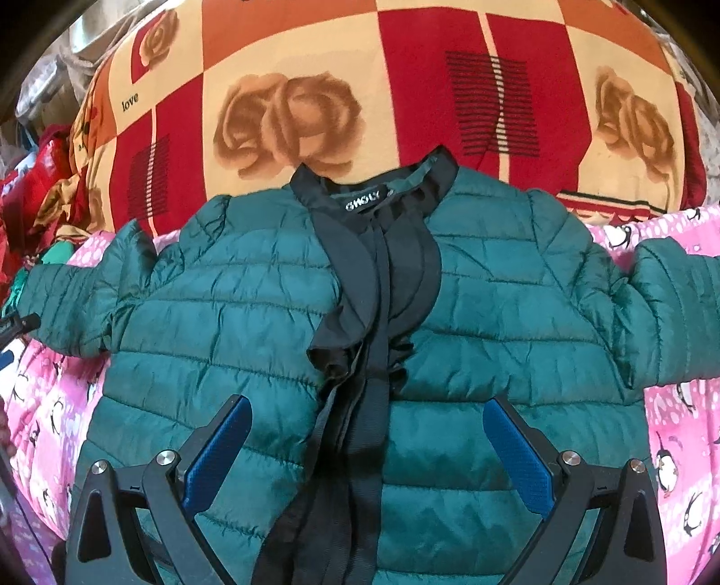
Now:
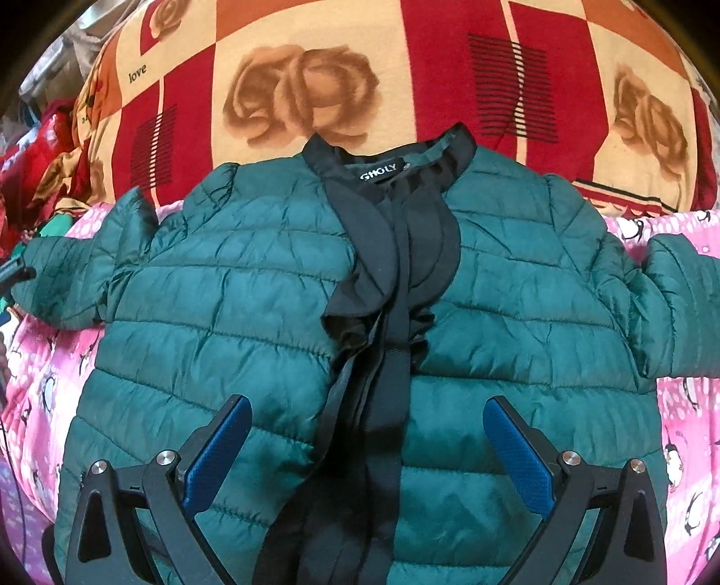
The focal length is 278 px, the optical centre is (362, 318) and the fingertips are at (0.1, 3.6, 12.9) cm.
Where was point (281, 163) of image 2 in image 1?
[270, 194]
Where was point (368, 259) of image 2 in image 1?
[351, 291]
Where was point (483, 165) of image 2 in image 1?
[465, 187]
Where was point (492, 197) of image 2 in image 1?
[474, 219]
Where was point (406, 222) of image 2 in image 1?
[387, 252]
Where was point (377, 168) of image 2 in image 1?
[362, 196]
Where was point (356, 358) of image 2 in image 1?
[339, 388]
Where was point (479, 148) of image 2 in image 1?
[461, 169]
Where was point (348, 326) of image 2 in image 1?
[331, 358]
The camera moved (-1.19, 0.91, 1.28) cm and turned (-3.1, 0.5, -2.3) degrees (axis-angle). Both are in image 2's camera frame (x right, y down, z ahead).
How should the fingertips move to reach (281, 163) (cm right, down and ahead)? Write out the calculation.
Match in image 1: (270, 194)
Lens distortion: too large to triangulate
Depth ≈ 26.0 cm
Right of the camera ≈ -8.9 cm
Down from the camera ≈ -17.0 cm
Offset = (right, down, depth) - fingertips = (-8.9, -17.0, 26.0) - (0.1, 3.6, 12.9) = (-9.0, -20.6, 13.1) cm
Between the fingers? no
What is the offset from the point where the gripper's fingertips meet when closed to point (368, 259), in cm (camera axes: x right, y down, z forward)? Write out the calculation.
Match in image 1: (351, 291)
Lens distortion: small
Without the rotation = (351, 291) rotated by (3.1, -0.5, 2.3) degrees = (350, 275)
Shift in x = 350 - 368 = -18 px
Pixels from centre = 350 - 362 = -12 px
Depth = (focal length × move right - pixels from centre × move ahead) / shift = (278 × (-1.19) - (-12) × 1.28) / (-18) = (-330.82 - (-15.36)) / (-18) = -315.46 / (-18) = 17.5 cm
Right of the camera = (x - centre x) × depth / focal length = (368 - 362) × 17.5 / 278 = 0.4 cm
Down from the camera = (y - centre y) × depth / focal length = (259 - 318) × 17.5 / 278 = -3.7 cm
Offset = (right, down, depth) - fingertips = (0.4, -3.7, 17.5) - (0.1, 3.6, 12.9) = (0.3, -7.3, 4.6) cm
Between the fingers? no
